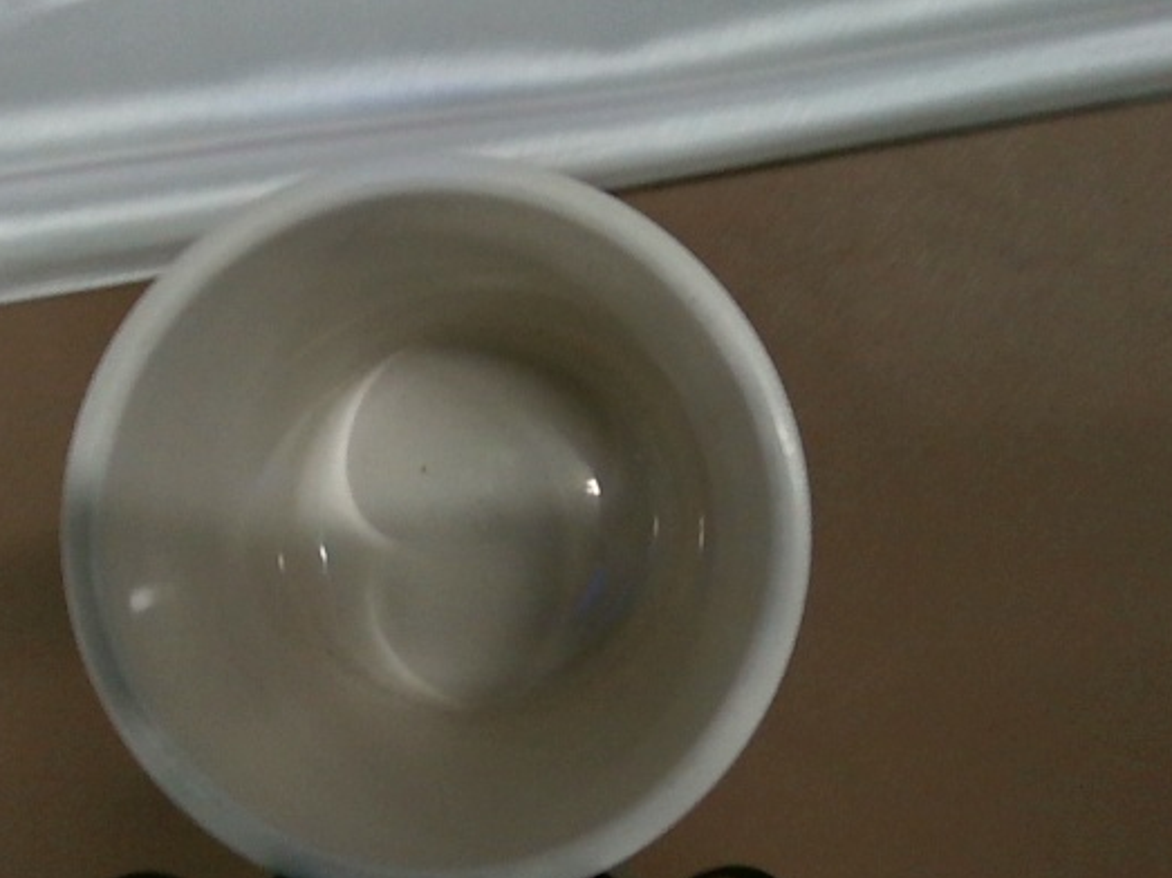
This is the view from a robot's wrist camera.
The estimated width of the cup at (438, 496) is 12.4 cm.
